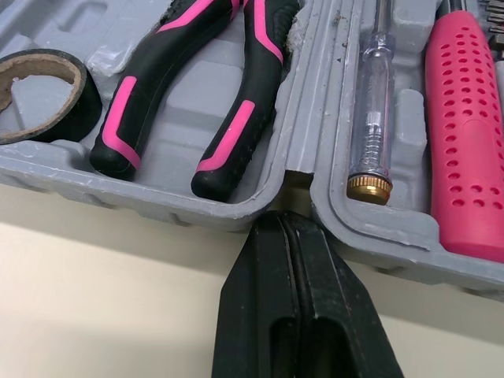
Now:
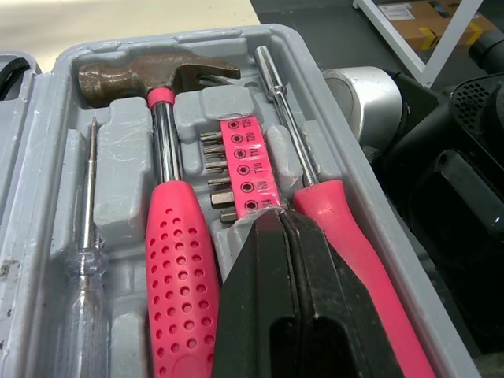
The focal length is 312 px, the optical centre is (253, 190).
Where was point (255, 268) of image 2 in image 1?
on the gripper
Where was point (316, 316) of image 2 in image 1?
on the gripper
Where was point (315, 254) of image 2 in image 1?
on the gripper
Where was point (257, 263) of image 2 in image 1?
on the gripper
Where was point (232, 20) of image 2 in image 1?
out of view
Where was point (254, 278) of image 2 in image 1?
on the gripper
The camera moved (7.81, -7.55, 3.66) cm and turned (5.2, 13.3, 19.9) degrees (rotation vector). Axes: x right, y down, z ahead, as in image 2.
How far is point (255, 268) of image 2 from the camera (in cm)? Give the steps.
In image 1: it moves with the camera, so can't triangulate
Depth ≈ 6.8 cm
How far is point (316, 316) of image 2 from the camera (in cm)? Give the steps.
In image 1: it moves with the camera, so can't triangulate
Depth ≈ 5.6 cm
